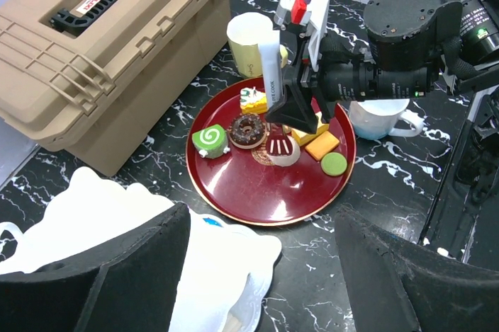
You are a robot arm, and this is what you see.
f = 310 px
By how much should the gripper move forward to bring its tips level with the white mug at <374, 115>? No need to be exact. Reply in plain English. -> Close to 30 centimeters.
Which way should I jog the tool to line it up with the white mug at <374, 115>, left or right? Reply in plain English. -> Right for the white mug at <374, 115>.
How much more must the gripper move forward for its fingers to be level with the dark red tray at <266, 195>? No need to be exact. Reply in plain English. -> I'd say 23 centimeters.
